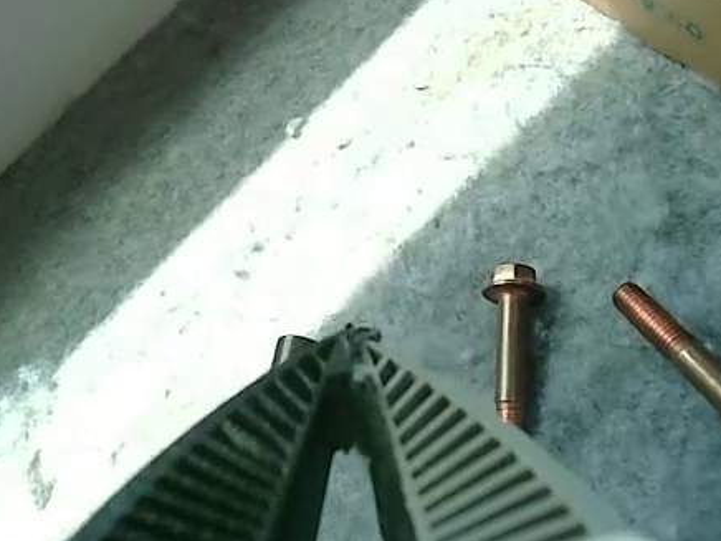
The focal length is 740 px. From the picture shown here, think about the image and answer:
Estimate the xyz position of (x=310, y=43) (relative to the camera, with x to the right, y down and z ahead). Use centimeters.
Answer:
(-2.6, -11.7, 38.0)

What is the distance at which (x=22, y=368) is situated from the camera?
363mm

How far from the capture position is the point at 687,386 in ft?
0.70

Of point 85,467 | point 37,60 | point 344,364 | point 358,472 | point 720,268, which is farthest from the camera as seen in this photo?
point 37,60

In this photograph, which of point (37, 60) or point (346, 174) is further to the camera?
point (37, 60)

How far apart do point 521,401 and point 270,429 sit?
14.3cm

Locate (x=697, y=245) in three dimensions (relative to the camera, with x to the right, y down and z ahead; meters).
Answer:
(0.106, -0.008, 0.232)

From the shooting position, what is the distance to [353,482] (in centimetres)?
25.1

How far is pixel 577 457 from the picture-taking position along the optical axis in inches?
8.70

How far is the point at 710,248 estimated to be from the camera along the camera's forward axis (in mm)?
229

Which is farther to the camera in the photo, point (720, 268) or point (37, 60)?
point (37, 60)

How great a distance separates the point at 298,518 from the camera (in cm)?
9.8

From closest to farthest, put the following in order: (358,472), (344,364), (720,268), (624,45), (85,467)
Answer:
(344,364), (720,268), (358,472), (624,45), (85,467)

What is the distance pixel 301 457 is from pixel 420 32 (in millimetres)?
281

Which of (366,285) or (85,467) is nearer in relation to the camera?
(366,285)

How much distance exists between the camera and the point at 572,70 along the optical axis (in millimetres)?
289

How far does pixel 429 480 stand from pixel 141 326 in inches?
10.58

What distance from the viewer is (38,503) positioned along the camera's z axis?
1.037 ft

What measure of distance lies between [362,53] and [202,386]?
0.17m

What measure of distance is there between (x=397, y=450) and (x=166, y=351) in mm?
243

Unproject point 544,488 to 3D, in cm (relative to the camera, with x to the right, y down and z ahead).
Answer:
(2.1, 2.5, 8.7)

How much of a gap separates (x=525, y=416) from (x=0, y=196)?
35.7 centimetres

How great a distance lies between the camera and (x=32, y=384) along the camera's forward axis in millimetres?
354
